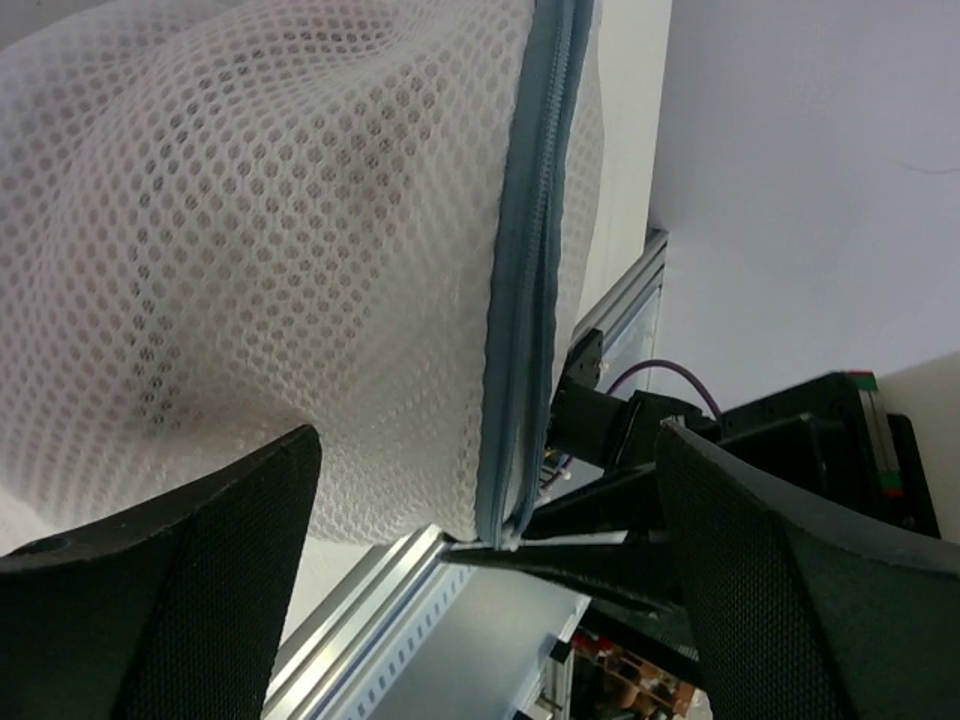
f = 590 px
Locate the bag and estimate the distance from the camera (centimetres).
(488, 450), 14.1 cm
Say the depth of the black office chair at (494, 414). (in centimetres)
Not found
